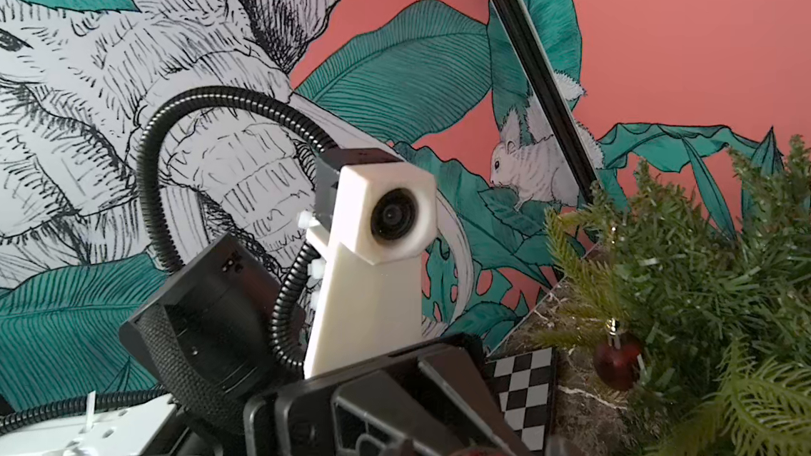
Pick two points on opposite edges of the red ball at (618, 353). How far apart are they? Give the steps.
True span ≈ 2.5 cm
Edges: (613, 388), (621, 334)
Span in pixels = √((621 - 613)² + (388 - 334)²) = 55 px
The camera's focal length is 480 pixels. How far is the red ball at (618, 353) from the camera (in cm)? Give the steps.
Distance from the camera = focal length × true span / span in pixels = 480 × 2.5 / 55 = 21.8 cm
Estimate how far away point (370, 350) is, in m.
0.18
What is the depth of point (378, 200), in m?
0.16
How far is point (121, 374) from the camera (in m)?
0.61
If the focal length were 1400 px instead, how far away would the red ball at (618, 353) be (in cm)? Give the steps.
Distance from the camera = focal length × true span / span in pixels = 1400 × 2.5 / 55 = 63.6 cm
